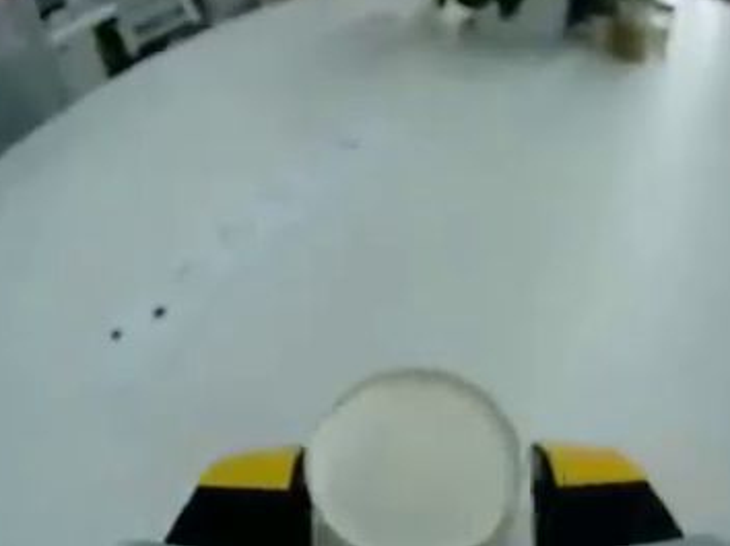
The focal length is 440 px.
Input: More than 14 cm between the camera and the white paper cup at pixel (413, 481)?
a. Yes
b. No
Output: b
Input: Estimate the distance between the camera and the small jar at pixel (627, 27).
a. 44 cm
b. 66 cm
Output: a
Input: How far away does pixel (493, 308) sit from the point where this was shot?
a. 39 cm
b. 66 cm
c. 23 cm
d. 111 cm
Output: c
